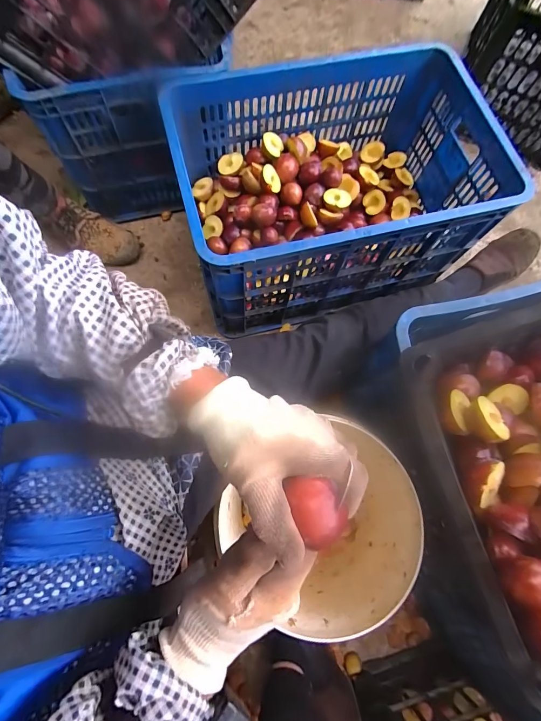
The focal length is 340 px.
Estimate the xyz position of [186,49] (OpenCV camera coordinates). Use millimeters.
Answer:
(-144, -528, 568)

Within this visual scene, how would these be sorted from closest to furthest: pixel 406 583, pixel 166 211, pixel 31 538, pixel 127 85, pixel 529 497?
pixel 31 538, pixel 529 497, pixel 406 583, pixel 127 85, pixel 166 211

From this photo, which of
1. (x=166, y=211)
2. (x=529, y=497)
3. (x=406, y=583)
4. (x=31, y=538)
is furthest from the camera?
(x=166, y=211)

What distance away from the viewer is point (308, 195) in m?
0.68

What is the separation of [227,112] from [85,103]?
23.7 cm

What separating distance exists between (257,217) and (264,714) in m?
0.77

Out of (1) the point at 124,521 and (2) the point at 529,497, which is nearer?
(1) the point at 124,521

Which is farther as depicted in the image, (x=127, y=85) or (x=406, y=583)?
(x=127, y=85)

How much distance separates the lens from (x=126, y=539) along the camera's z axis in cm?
27.8

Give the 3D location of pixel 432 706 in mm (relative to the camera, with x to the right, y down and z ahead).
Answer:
(238, 511, 500)

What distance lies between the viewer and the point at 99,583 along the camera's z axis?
26.3cm

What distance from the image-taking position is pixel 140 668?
8.59 inches

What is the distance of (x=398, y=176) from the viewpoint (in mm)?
770

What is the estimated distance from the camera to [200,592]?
0.24 m

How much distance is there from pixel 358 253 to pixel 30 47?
60.0 cm

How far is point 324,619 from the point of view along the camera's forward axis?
0.42 metres

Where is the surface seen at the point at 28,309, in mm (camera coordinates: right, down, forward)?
(-174, -37, 235)

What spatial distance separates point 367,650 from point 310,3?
1657 millimetres

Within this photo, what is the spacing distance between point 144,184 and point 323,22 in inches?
37.08

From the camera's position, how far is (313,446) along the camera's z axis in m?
0.23

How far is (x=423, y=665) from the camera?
588 mm

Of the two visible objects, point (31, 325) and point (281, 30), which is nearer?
point (31, 325)

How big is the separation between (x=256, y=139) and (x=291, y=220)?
0.17 m
